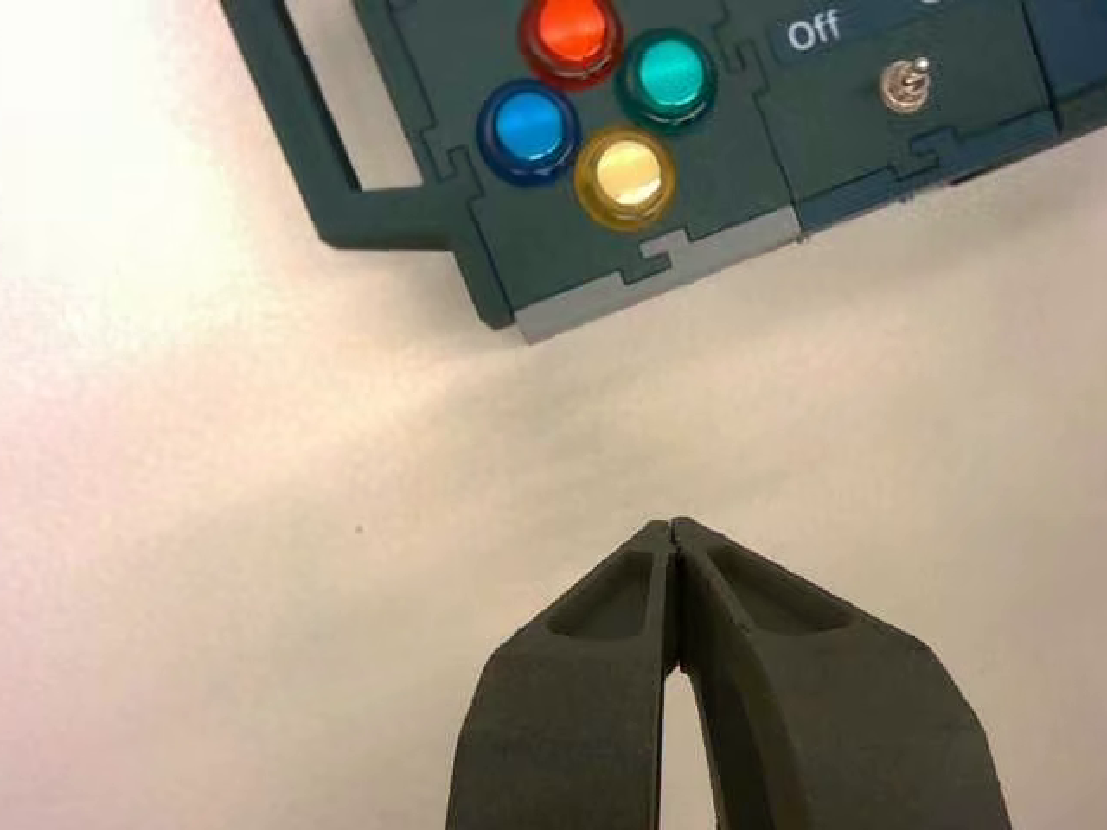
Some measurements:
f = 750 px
open gripper how much for the yellow button located at (627, 172)? About 32 mm, judging by the image.
Tell me the distance between the camera and the yellow button located at (627, 172). It's about 240 mm away.
